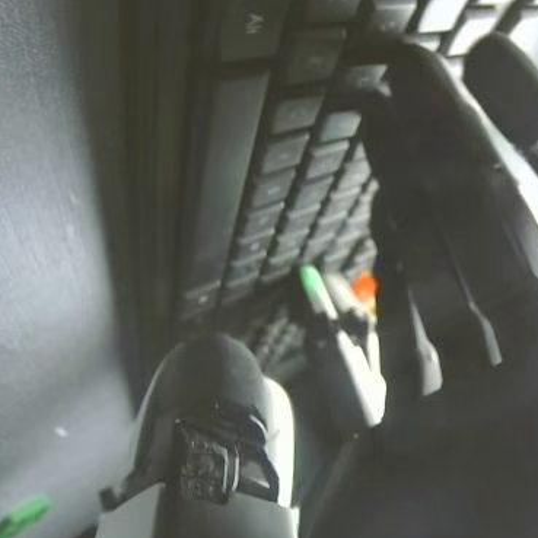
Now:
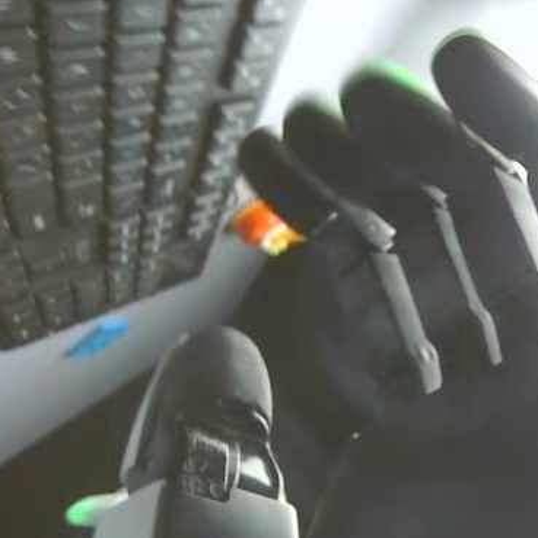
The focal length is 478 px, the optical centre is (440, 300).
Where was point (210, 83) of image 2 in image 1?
hidden
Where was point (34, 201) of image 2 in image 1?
[244, 288]
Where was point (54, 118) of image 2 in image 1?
[283, 232]
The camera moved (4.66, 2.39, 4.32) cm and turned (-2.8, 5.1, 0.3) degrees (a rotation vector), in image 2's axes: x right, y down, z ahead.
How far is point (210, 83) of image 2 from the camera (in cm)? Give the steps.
Same point in image 1: hidden, so can't triangulate
Depth by eye ≈ 20.9 cm
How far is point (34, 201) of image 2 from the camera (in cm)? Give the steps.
Same point in image 1: (244, 288)
Lens distortion: small
Without the rotation = (244, 288) rotated by (2.8, -5.1, -0.3) degrees = (192, 265)
Shift in x = 192 - 34 = 158 px
Pixels from centre = 192 - 440 = -248 px
Depth = (focal length · move right - pixels from centre · move ahead) / shift = (478 · 4.66 - (-248) · 4.32) / 158 = (2227.48 - (-1071.36)) / 158 = 3298.84 / 158 = 20.9 cm
